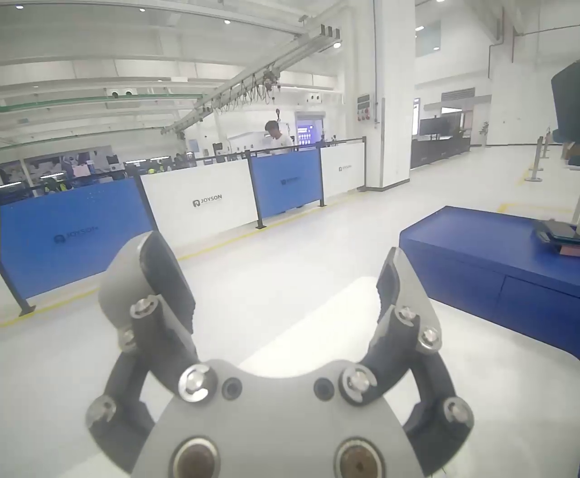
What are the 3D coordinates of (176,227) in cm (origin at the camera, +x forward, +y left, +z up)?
(287.1, 140.1, 15.0)

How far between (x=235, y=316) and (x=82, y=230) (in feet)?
6.604

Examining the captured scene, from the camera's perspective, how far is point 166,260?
0.337 feet

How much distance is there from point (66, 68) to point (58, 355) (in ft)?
16.954

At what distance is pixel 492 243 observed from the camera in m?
0.653

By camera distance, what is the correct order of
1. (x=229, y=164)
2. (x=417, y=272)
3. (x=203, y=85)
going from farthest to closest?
(x=203, y=85)
(x=229, y=164)
(x=417, y=272)

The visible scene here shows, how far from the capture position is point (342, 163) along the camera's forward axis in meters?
4.250

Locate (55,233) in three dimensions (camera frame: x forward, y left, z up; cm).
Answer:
(212.7, 237.2, 5.5)

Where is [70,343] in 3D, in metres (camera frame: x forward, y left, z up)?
(1.664, 1.752, -0.866)

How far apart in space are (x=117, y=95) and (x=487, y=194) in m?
7.377

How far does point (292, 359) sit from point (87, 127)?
6182 millimetres

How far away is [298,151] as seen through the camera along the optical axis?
11.738ft

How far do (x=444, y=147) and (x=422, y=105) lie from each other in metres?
1.370

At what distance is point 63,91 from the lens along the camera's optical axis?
3.765 metres

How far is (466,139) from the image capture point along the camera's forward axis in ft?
20.662

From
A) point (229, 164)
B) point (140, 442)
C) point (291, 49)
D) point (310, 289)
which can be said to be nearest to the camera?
point (140, 442)

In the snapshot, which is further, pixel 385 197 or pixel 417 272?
pixel 385 197

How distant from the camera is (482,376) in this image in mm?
425

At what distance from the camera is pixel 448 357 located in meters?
0.481

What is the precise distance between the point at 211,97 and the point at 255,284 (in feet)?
17.739

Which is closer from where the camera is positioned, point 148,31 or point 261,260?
point 261,260

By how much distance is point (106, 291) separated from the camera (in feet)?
0.261

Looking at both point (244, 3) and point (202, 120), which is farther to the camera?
point (202, 120)
